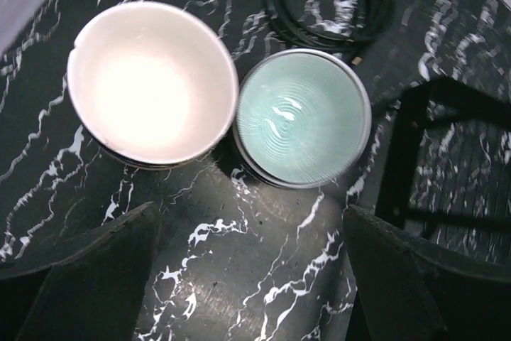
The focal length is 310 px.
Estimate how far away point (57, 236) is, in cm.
29.0
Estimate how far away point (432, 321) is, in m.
0.076
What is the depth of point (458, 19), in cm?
42.1
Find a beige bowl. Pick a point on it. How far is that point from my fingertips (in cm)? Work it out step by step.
Where the fingertips would meet: at (250, 210), depth ≈ 14.9 cm
Beige bowl: at (153, 78), depth ≈ 22.1 cm
Forward = object depth − fingertip depth = 22.1 − 14.9 = 7.2 cm
Right of the fingertips ≈ -7.1 cm
Down from the fingertips ≈ -8.6 cm
Straight-line distance = √(forward² + right² + down²) = √(7.2² + (-7.1)² + (-8.6)²) = 13.3 cm
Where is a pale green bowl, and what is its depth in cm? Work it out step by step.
Position in the image: (304, 116)
Edge pixels: (290, 187), (317, 51)
Span in pixels = √((317 − 290)² + (187 − 51)²) = 139 px
Real span ≈ 11.8 cm
Depth = focal length × real span / span in pixels = 310 × 11.8 / 139 = 26.3 cm
